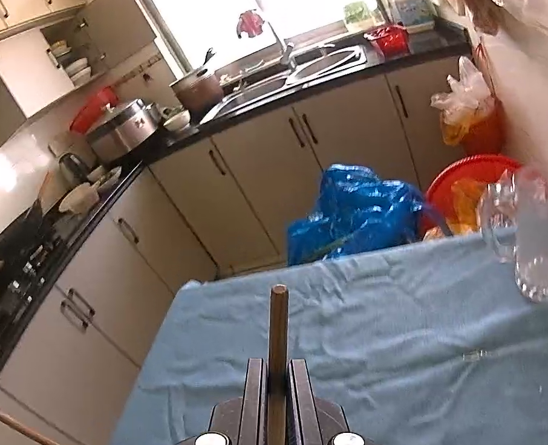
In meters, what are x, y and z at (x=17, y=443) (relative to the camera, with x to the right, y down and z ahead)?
(-0.740, 0.598, 0.725)

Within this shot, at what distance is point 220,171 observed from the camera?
1.59m

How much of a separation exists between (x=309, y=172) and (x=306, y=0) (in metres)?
0.93

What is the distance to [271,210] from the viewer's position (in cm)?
168.1

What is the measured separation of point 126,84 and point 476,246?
6.651ft

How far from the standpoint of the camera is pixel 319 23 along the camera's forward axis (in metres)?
1.69

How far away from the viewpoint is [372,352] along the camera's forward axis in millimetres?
426

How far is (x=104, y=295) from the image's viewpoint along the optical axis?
1.23 meters

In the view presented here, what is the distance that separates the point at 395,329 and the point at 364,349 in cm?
4.8

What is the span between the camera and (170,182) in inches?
66.05

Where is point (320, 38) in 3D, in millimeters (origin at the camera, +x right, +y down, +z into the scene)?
(235, -940, 1718)

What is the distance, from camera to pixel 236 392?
463 millimetres

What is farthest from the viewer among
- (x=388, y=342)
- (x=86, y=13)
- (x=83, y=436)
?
(x=86, y=13)

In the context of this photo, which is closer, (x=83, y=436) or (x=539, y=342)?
(x=539, y=342)

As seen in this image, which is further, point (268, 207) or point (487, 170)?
point (268, 207)

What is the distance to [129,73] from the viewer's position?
1895 mm

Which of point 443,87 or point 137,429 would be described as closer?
point 137,429

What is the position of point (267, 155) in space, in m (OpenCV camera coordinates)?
(-0.028, -0.277, 1.508)

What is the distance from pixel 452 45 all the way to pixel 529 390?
1.19m

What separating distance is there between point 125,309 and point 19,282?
0.43m

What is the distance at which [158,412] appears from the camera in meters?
0.48

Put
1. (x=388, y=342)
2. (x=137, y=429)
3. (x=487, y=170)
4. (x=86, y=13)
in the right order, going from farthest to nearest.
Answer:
(x=86, y=13)
(x=487, y=170)
(x=137, y=429)
(x=388, y=342)

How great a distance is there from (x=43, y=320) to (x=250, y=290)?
2.552 feet
